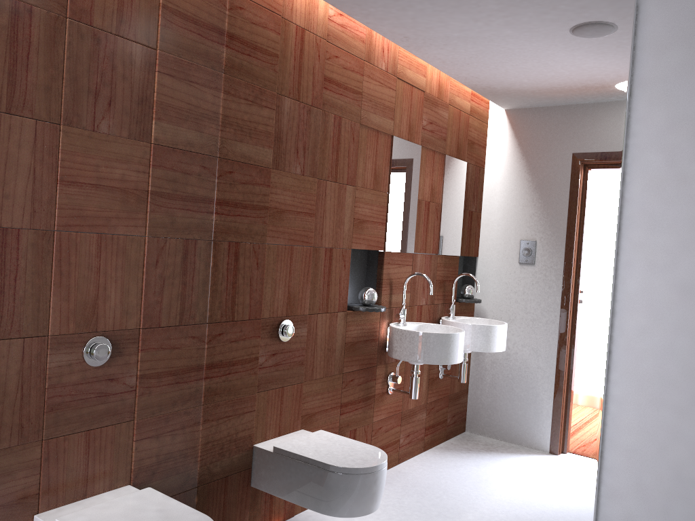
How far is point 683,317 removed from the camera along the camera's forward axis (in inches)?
54.7

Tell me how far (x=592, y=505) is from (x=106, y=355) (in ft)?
4.86

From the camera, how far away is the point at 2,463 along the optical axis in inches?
68.2

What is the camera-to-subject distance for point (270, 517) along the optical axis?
2.10m

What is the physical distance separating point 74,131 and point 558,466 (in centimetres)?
167

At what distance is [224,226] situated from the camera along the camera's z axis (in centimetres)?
226

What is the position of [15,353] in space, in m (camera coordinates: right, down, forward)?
(-0.96, 0.27, 1.74)

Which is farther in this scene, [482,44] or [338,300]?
[338,300]

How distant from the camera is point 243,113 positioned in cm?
222

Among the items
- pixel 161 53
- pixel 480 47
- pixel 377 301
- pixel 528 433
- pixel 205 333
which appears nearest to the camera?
pixel 528 433

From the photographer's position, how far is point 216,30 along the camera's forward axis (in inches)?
88.1

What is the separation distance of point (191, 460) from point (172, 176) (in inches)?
42.2

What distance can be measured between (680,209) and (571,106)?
37 cm

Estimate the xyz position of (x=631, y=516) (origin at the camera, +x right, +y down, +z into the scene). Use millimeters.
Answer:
(682, 615, 1445)

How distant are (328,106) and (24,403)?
1.30 m

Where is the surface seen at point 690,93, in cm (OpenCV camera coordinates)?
(79, -39, 139)

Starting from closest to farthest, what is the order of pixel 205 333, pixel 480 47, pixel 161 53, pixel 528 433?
pixel 528 433
pixel 480 47
pixel 161 53
pixel 205 333

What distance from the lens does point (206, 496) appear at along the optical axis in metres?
2.29

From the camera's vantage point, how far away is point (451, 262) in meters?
1.71

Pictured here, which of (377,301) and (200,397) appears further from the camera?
(200,397)

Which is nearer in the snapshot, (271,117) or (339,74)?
(339,74)

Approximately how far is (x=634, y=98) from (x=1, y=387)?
6.10ft

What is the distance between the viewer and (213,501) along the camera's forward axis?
2267 millimetres
